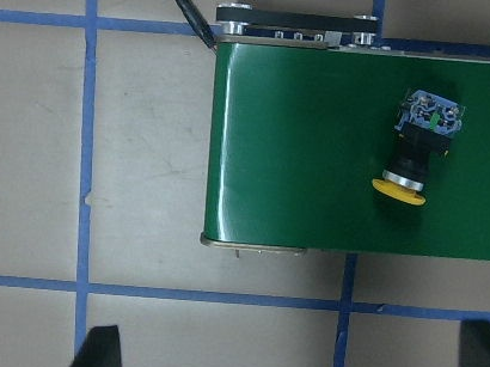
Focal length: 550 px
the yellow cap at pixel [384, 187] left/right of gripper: right
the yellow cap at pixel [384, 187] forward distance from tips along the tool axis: 23.6 cm
